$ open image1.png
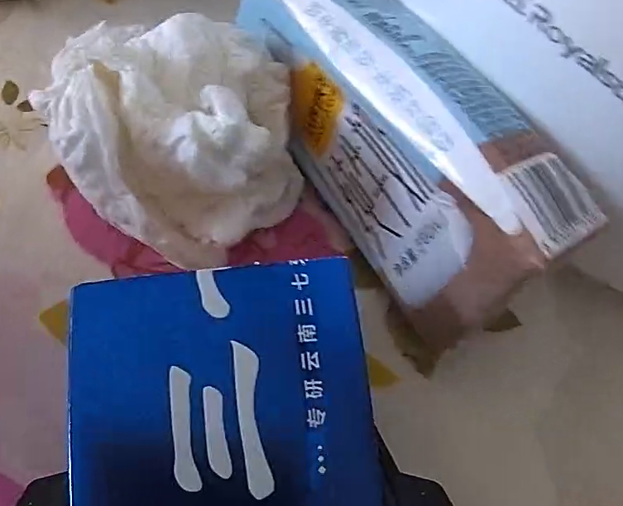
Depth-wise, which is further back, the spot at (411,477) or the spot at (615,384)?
The spot at (615,384).
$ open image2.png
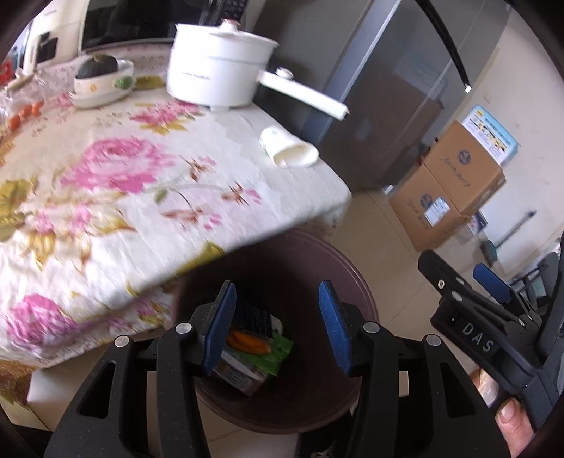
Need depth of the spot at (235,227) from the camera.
Around 23.4 centimetres.
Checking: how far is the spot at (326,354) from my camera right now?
Around 32.4 centimetres.
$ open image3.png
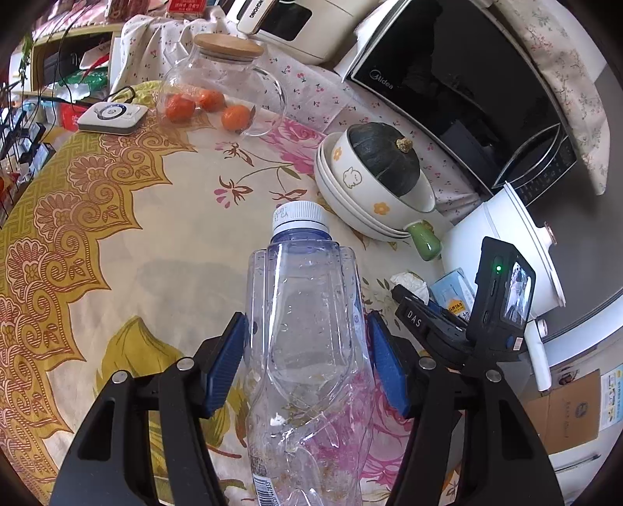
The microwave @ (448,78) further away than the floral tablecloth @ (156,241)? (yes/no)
Yes.
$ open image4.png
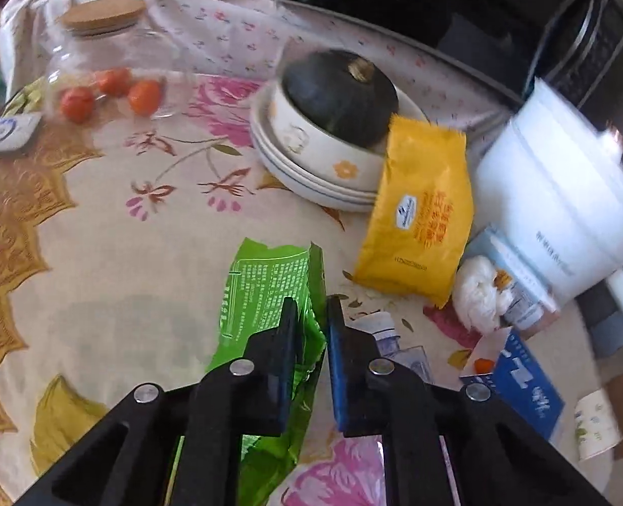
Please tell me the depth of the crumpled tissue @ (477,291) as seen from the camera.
Around 21.2 centimetres.
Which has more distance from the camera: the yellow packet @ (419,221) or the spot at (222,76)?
The spot at (222,76).
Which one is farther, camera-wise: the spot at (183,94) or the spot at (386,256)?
The spot at (183,94).
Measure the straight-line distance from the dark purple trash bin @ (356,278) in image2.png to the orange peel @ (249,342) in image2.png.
Around 22.1 centimetres.
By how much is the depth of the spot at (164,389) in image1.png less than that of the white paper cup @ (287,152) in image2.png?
24.4 centimetres.
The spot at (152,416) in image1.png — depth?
Around 8.3 centimetres.
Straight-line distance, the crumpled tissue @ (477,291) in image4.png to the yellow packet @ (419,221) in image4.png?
Around 7.2 centimetres.
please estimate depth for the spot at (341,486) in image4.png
Around 15.7 centimetres.
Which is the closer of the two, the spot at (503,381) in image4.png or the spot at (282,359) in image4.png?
The spot at (282,359) in image4.png.
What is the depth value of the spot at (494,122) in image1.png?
Around 11.0 centimetres.
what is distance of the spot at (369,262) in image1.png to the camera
Around 13.8 centimetres.
